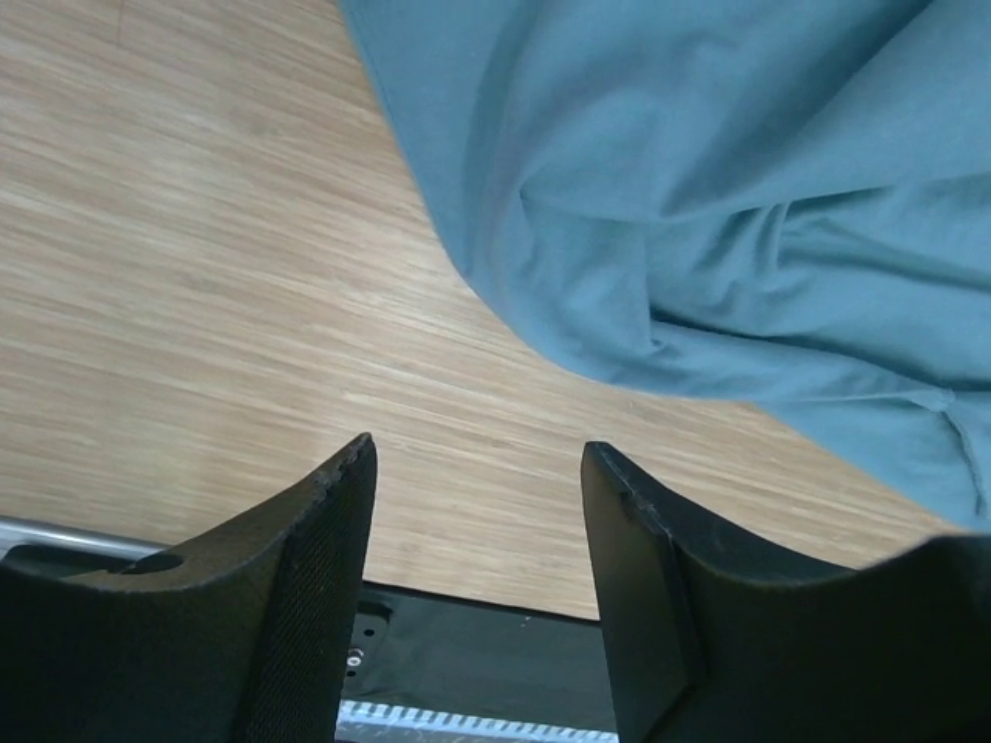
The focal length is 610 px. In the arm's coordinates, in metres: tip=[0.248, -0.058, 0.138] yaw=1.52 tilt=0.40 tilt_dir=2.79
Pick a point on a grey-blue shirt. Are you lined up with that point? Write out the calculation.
Grey-blue shirt: pixel (744, 203)
Going straight down, the gripper lands at: (447, 277)
Offset right in the picture: about 0.110 m
Offset up in the picture: about 0.038 m
Picture right, in the arm's axes = (cos(yaw), sin(yaw)) = (cos(1.52), sin(1.52)) = (0.051, 0.999)
Picture up, in the arm's axes = (-sin(yaw), cos(yaw)) = (-0.999, 0.051)
Move = offset right * picture right + offset up * picture up = 0.110 * (0.051, 0.999) + 0.038 * (-0.999, 0.051) = (-0.032, 0.112) m
Target = tip + move = (0.248, -0.058) + (-0.032, 0.112) = (0.216, 0.054) m
Length of the move = sqrt((-0.032)^2 + 0.112^2) = 0.116 m
Lined up (within 0.02 m)? 0.116 >= 0.02, so no
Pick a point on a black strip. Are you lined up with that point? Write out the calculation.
Black strip: pixel (466, 635)
Going straight down, the gripper lands at: (447, 277)
Offset right in the picture: about 0.006 m
Offset up in the picture: about -0.236 m
Picture right, in the arm's axes = (cos(yaw), sin(yaw)) = (cos(1.52), sin(1.52)) = (0.051, 0.999)
Picture up, in the arm's axes = (-sin(yaw), cos(yaw)) = (-0.999, 0.051)
Move = offset right * picture right + offset up * picture up = 0.006 * (0.051, 0.999) + (-0.236) * (-0.999, 0.051) = (0.236, -0.006) m
Target = tip + move = (0.248, -0.058) + (0.236, -0.006) = (0.484, -0.064) m
Length of the move = sqrt(0.236^2 + (-0.006)^2) = 0.236 m
Lined up (within 0.02 m)? 0.236 >= 0.02, so no
